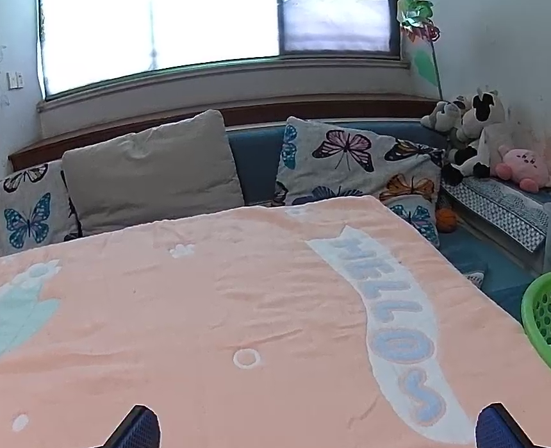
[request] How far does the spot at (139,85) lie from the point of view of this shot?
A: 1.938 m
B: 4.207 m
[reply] A
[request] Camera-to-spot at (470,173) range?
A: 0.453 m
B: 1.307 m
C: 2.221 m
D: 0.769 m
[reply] B
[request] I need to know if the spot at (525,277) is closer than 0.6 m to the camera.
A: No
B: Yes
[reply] A
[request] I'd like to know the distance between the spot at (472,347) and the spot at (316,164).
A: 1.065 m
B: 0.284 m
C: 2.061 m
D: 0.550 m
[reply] A
